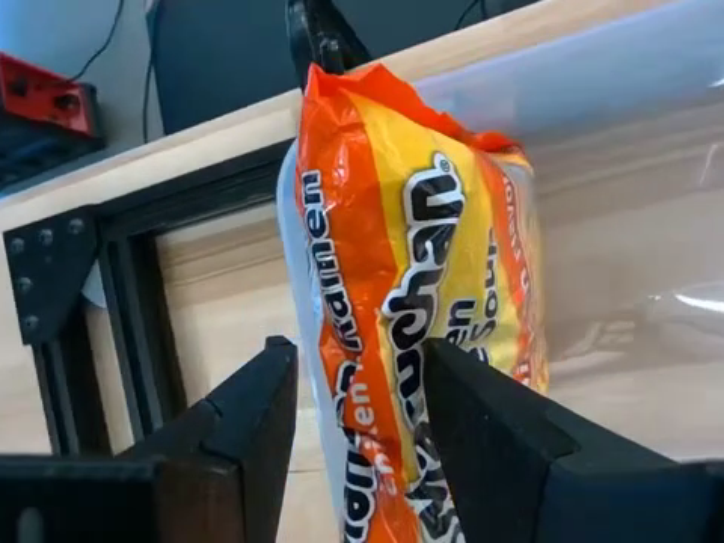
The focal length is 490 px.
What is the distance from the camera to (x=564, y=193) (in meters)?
0.186

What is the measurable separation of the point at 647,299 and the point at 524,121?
0.077 meters

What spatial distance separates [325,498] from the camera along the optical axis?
21.8 cm

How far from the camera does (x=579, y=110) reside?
180mm

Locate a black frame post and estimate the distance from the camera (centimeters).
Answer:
[64,302], 22.7 centimeters

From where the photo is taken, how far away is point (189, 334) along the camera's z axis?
0.770ft

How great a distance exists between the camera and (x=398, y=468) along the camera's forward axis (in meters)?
0.101

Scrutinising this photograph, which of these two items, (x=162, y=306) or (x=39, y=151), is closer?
(x=162, y=306)

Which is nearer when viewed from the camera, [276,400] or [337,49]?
[276,400]

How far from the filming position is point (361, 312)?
97 mm

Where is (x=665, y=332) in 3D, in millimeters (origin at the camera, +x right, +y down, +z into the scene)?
(107, 22, 180)

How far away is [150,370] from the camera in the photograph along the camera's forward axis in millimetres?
220

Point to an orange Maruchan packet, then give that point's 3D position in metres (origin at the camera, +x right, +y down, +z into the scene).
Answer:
(418, 227), at (0.011, -0.009, 0.097)

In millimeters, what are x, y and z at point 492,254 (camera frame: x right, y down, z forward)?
(30, -4, 116)

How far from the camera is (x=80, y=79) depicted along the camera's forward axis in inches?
52.33

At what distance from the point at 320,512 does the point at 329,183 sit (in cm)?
17.8

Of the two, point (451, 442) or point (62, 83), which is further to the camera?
point (62, 83)

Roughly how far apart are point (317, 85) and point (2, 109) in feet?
4.125

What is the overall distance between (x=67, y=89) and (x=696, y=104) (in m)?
1.435
